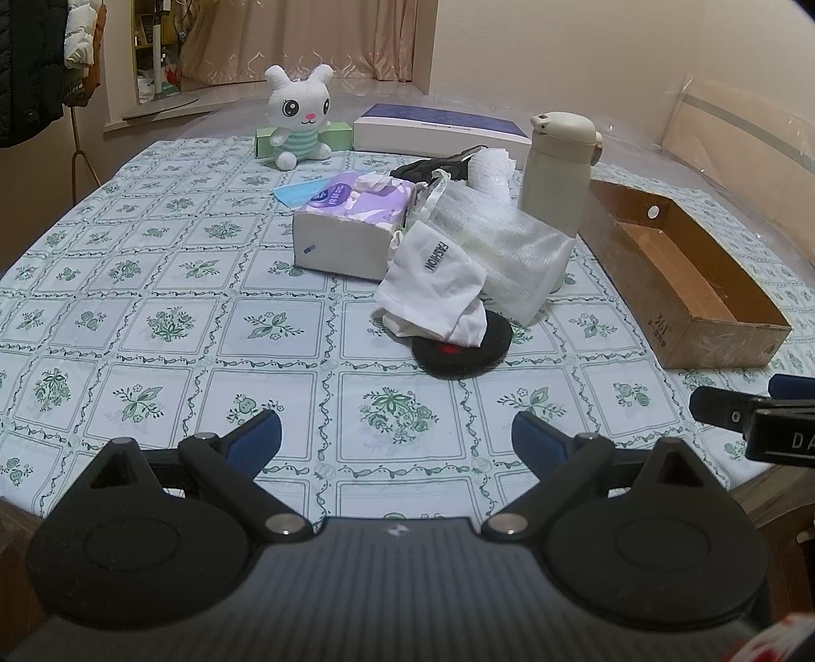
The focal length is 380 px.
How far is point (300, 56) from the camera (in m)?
1.725
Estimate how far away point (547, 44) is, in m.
1.169
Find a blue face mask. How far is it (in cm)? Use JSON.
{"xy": [300, 191], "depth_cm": 51.6}
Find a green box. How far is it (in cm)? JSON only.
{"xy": [336, 135], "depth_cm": 67.2}
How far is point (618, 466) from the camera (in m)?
0.080
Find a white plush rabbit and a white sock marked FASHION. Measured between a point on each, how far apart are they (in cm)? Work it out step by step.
White plush rabbit: pixel (300, 117), depth ≈ 55.1 cm
White sock marked FASHION: pixel (433, 287), depth ≈ 30.8 cm
Gap in the image plane ≈ 36.7 cm
Depth gap = 55.1 - 30.8 = 24.3 cm
Total distance = √(gap in the image plane² + depth gap²) = √(36.7² + 24.3²) = 44.0 cm
